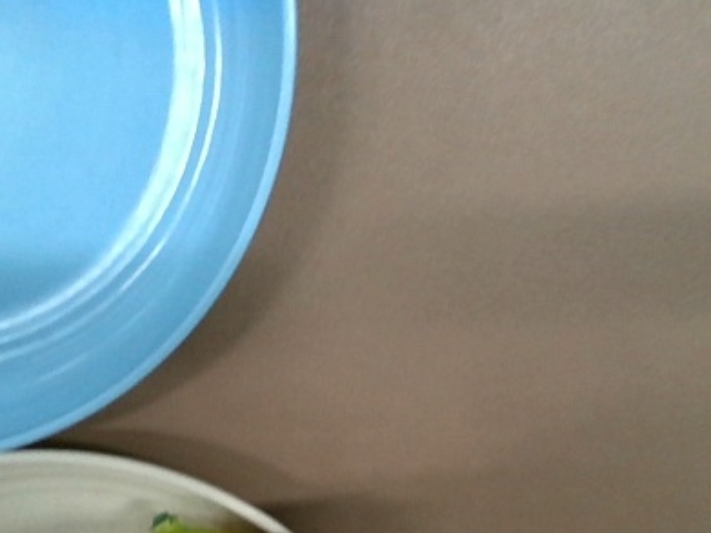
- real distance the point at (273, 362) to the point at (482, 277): 62 millimetres
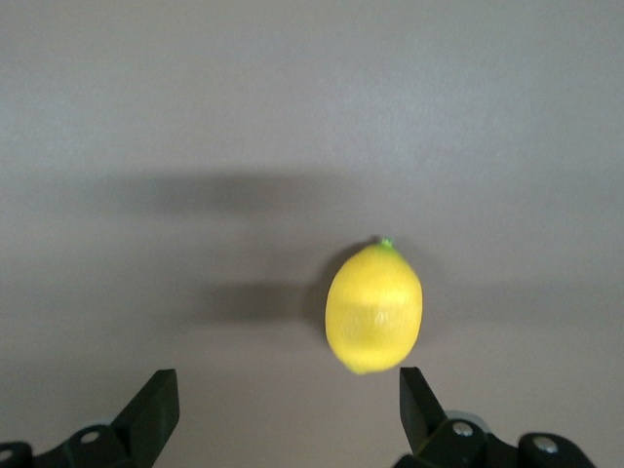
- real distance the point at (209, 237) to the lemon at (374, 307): 133 millimetres
